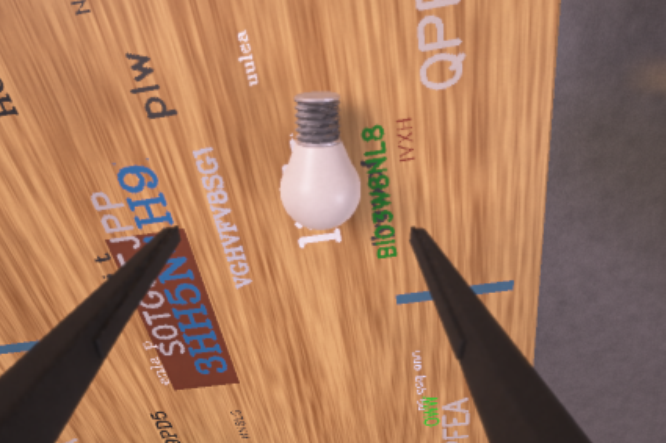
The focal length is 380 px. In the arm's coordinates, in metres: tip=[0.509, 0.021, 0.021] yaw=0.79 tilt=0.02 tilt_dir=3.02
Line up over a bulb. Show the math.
Bulb: at (318, 166)
Going straight down, the gripper lands at: (302, 186)
Offset right in the image ≈ 0.006 m
Offset up in the image ≈ 0.007 m
Image right, in the arm's axes = (cos(yaw), sin(yaw)) = (cos(0.79), sin(0.79)) = (0.704, 0.710)
Image up, in the arm's axes = (-sin(yaw), cos(yaw)) = (-0.710, 0.704)
Move = offset right × image right + offset up × image up = 0.006 × (0.704, 0.710) + 0.007 × (-0.710, 0.704) = (-0.001, 0.009) m
Goal = tip + move = (0.509, 0.021) + (-0.001, 0.009) = (0.508, 0.030) m
Length of the move = √((-0.001)² + 0.009²) = 0.009 m
Lined up before moving (within 0.02 m)? 0.009 < 0.02, so yes
